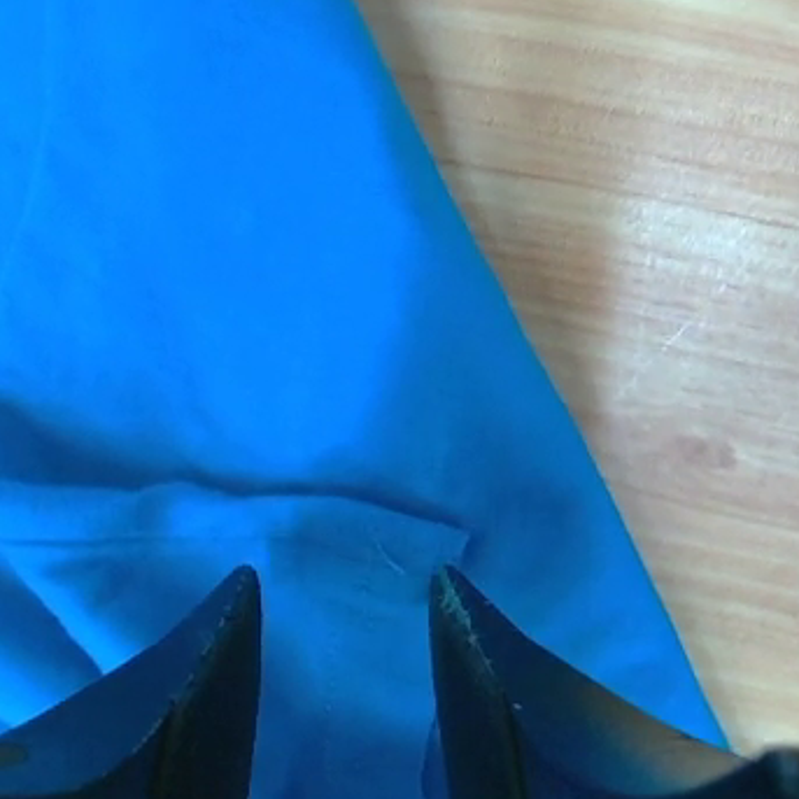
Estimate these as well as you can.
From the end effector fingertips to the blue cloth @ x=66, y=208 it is 7.7 centimetres.
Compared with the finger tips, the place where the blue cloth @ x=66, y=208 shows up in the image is higher.
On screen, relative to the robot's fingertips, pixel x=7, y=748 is lower.
